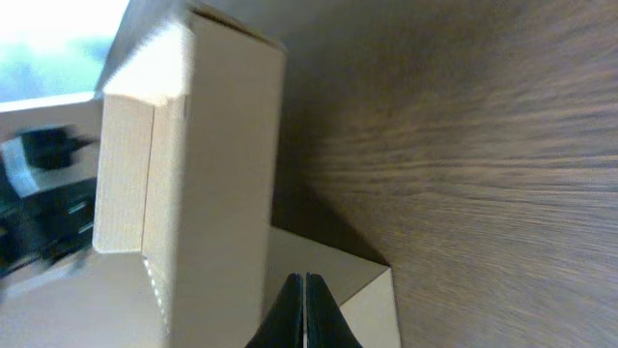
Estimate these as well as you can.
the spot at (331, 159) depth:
7.9 in
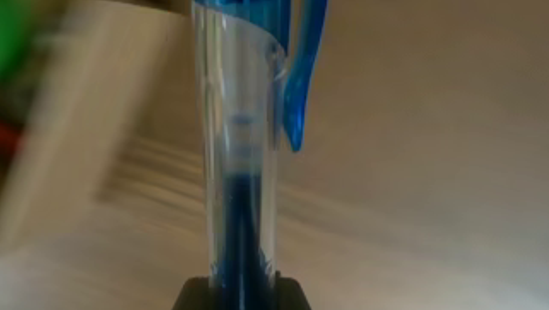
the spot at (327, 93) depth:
12.5 in
